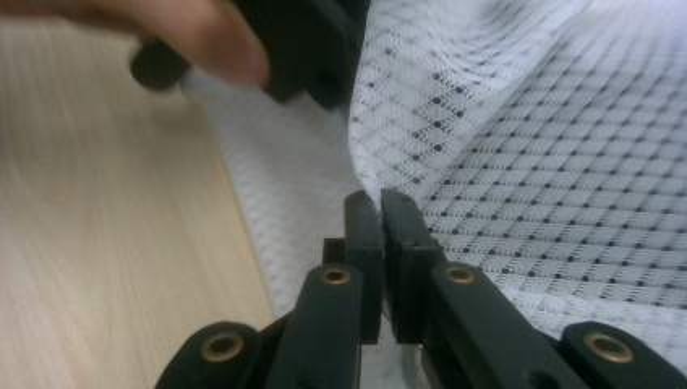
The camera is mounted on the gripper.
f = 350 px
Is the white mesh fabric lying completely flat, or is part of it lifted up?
Part of it is lifted up

Tell me the distance from the viewpoint to the point at column 525, row 180.
19.4 cm

Need depth of the spot near column 527, row 177 from the camera.
19.4 cm

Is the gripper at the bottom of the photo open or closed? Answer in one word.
Closed

The point at column 34, row 346 is it farther from camera than the point at column 441, row 341? Answer yes or no.
Yes

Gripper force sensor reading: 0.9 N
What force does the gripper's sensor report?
0.9 N

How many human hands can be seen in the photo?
One hand

